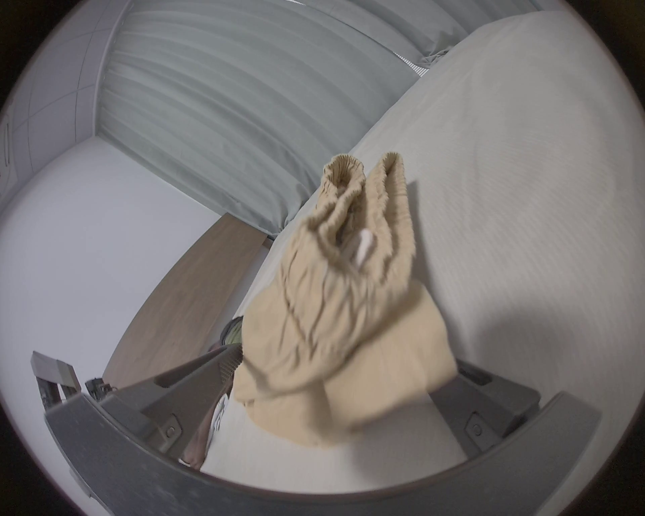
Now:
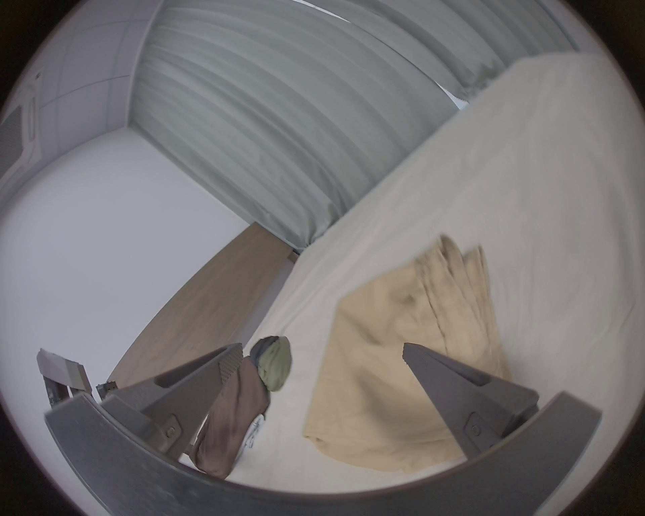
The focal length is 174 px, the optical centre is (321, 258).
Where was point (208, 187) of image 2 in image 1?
[177, 183]
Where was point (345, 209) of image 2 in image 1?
[314, 188]
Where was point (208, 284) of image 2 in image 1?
[183, 278]
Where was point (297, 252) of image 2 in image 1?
[272, 238]
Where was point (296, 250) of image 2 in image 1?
[270, 236]
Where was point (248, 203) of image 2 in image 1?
[218, 194]
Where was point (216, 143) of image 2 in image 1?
[180, 137]
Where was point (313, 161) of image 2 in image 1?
[277, 143]
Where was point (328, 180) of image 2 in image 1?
[293, 161]
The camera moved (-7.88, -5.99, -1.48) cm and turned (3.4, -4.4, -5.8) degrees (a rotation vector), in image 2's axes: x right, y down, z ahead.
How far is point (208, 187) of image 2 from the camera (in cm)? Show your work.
In image 1: (177, 183)
Lens distortion: too large to triangulate
Estimated depth ≈ 124.2 cm
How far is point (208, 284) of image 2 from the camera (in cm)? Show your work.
In image 1: (183, 278)
Lens distortion: too large to triangulate
Estimated depth ≈ 91.0 cm
